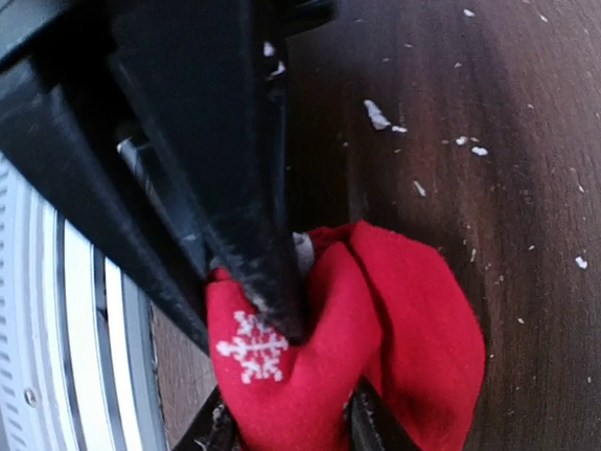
Project the fingertip-to-white strip at (79, 283) vector onto the approach axis: how long is it? Answer in a sentence. Counting only the direction the gripper points, the white strip at (79, 283) is ahead of the jaw tips by 5.3 cm.
The gripper needs to line up with the red fabric at (393, 315); what side-to-side move does that take? Answer in a sentence. Laterally, the red fabric at (393, 315) lies away from the gripper tips by 2.5 cm to the right.
In this wrist-cam shot, should you move up or down to point straight at the red fabric at (393, 315)? Answer in a sentence. Aiming the end effector at the red fabric at (393, 315) requires, in the camera image, a move up.
Sideways adjustment for the white strip at (79, 283)? Answer in a sentence. The side-to-side move that centers the gripper on the white strip at (79, 283) is 9.8 cm to the left.
